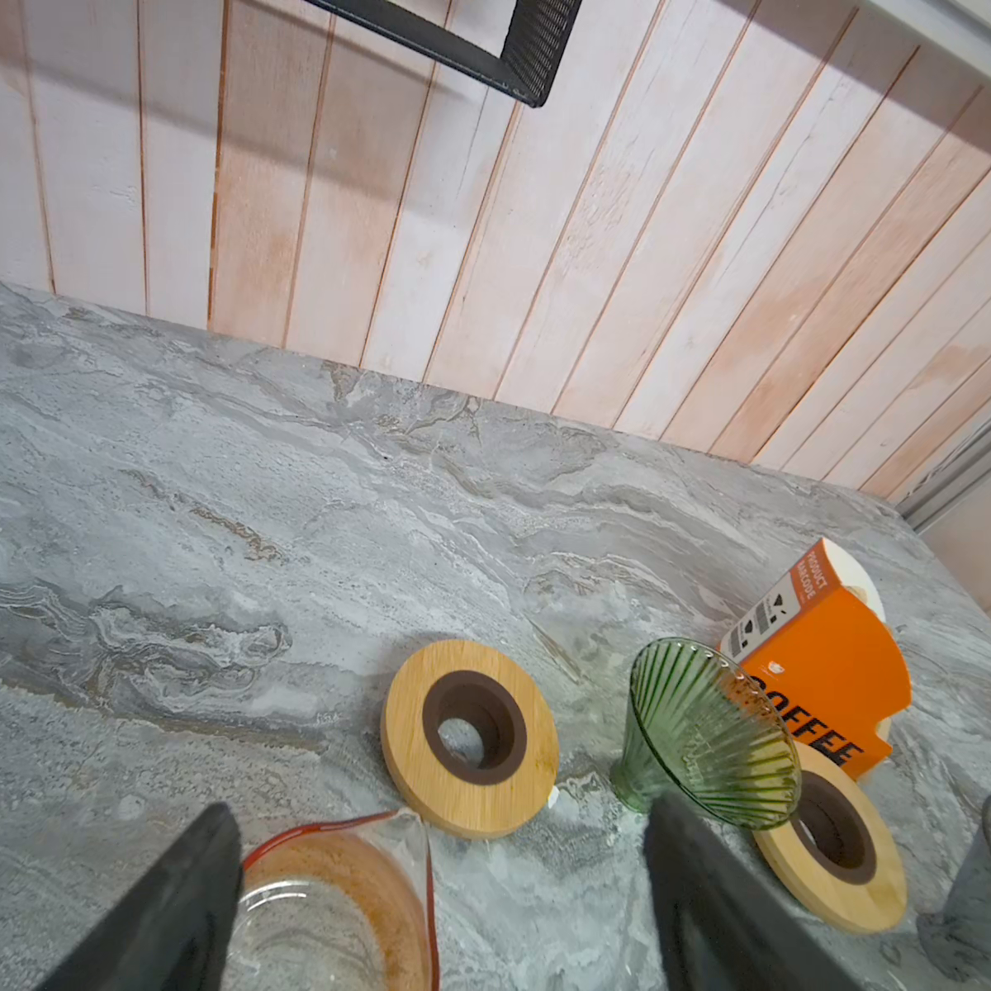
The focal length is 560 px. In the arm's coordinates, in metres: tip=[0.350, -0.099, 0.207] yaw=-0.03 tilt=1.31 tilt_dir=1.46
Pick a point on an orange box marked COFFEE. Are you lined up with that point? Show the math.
Orange box marked COFFEE: pixel (822, 670)
Going straight down, the gripper lands: below the picture
Offset right in the picture ≈ 0.313 m
Offset up in the picture ≈ 0.167 m
Picture right, in the arm's axes = (cos(yaw), sin(yaw)) = (cos(-0.03), sin(-0.03)) = (1.000, -0.030)
Picture up, in the arm's axes = (-sin(yaw), cos(yaw)) = (0.030, 1.000)
Move = offset right · picture right + offset up · picture up = 0.313 · (1.000, -0.030) + 0.167 · (0.030, 1.000) = (0.318, 0.158) m
Goal = tip + move = (0.350, -0.099) + (0.318, 0.158) = (0.668, 0.059) m
Length of the move = √(0.318² + 0.158²) = 0.355 m
Lined up (within 0.02 m)? 0.355 ≥ 0.02, so no
